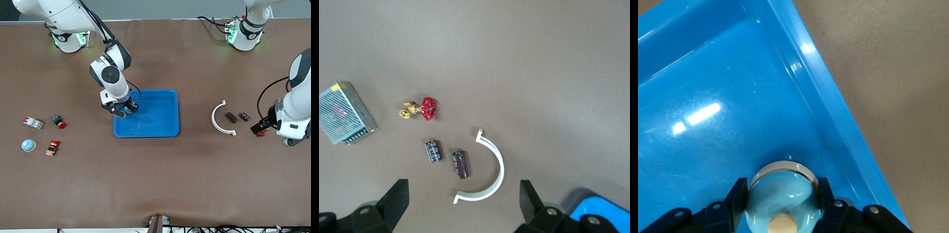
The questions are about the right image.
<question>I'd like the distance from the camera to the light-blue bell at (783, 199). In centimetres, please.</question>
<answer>13.0 cm</answer>
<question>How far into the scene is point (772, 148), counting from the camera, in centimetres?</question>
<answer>16.6 cm</answer>
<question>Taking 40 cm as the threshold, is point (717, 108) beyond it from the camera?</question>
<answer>no</answer>
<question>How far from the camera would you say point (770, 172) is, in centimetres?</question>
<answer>14.5 cm</answer>
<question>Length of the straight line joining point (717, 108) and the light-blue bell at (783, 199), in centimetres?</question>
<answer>9.3 cm</answer>
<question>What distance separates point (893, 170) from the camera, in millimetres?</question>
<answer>169 mm</answer>
